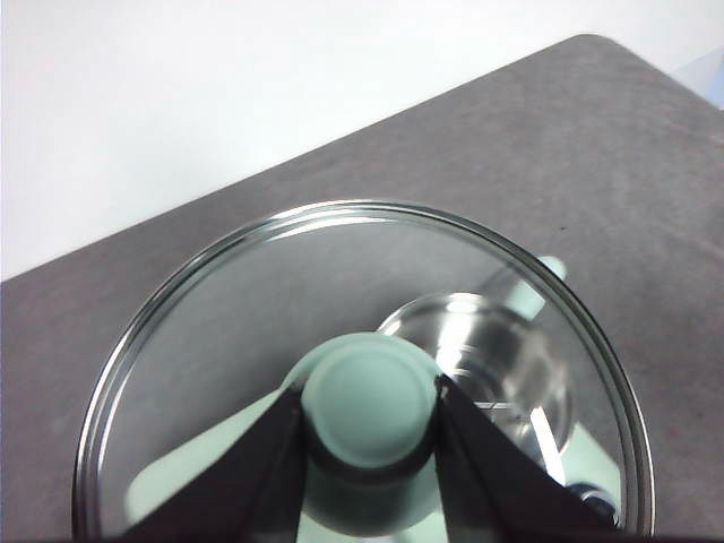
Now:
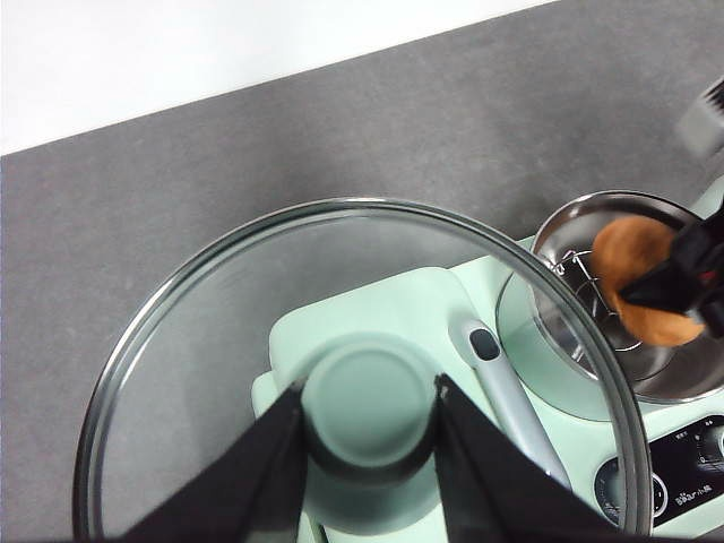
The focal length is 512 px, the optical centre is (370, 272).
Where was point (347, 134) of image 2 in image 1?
hidden
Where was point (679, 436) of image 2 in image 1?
hidden
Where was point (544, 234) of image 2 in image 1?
hidden
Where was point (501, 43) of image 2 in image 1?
[346, 161]
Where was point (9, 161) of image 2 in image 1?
out of view
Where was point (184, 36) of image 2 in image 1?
[26, 206]
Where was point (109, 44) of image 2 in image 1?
out of view
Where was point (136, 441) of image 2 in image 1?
out of view
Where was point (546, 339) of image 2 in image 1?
hidden
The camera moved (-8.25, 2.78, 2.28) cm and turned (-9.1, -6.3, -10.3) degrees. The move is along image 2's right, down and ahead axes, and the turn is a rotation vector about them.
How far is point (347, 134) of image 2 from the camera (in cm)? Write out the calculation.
Match in image 1: hidden, so can't triangulate
Estimated depth ≈ 58.1 cm
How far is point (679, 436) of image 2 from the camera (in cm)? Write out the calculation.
Match in image 1: hidden, so can't triangulate
Estimated depth ≈ 39.4 cm
